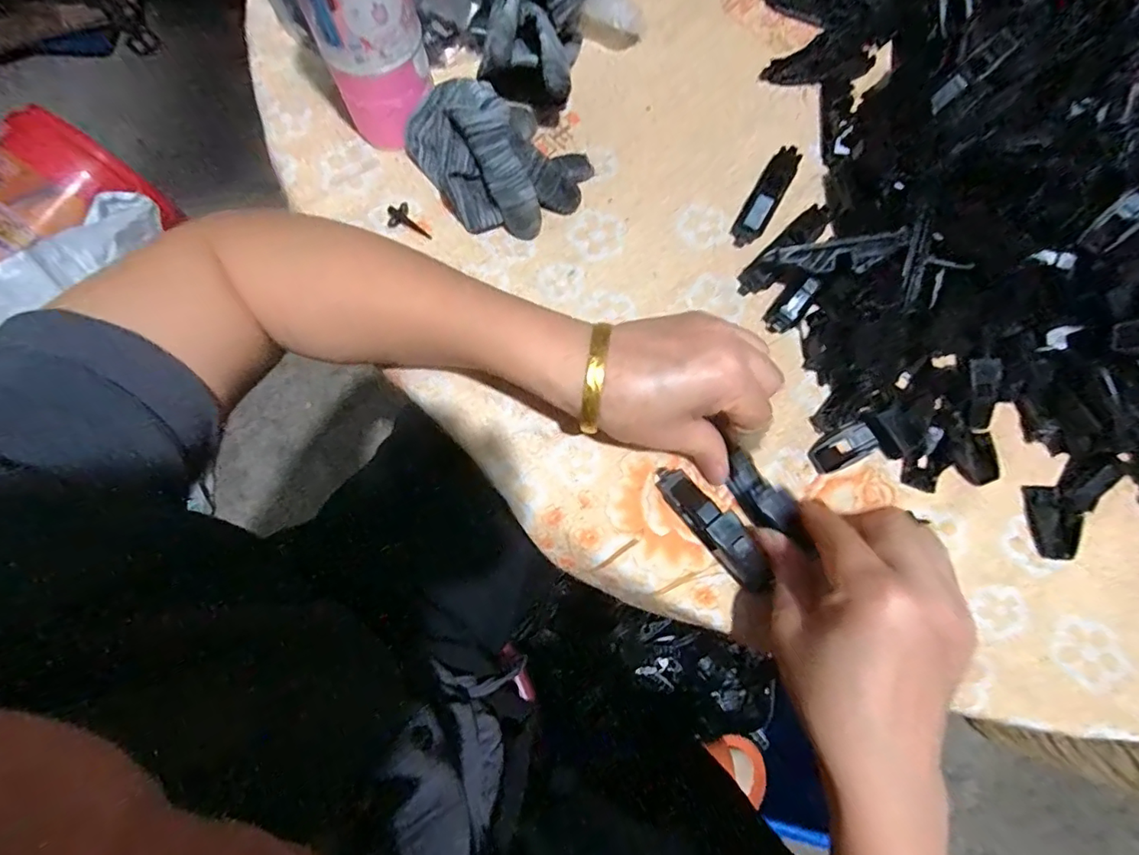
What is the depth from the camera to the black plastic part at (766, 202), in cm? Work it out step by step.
Edge pixels: (795, 146), (738, 246)
Real size across the line of sight ≈ 7.6 cm
Size in pixels = √((795 − 738)² + (246 − 146)²) = 115 px
Focal length ≈ 520 px
Distance from the camera = focal length × real size / size in pixels = 520 × 7.6 / 115 = 34.4 cm
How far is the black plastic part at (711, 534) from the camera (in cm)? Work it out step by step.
Edge pixels: (665, 468), (770, 589)
Real size across the line of sight ≈ 8.6 cm
Size in pixels = √((770 − 665)² + (589 − 468)²) = 160 px
Distance from the camera = focal length × real size / size in pixels = 520 × 8.6 / 160 = 27.9 cm
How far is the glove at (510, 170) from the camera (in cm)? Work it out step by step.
Edge pixels: (428, 95), (574, 212)
Real size across the line of sight ≈ 11.8 cm
Size in pixels = √((574 − 428)² + (212 − 95)²) = 187 px
Distance from the camera = focal length × real size / size in pixels = 520 × 11.8 / 187 = 32.8 cm
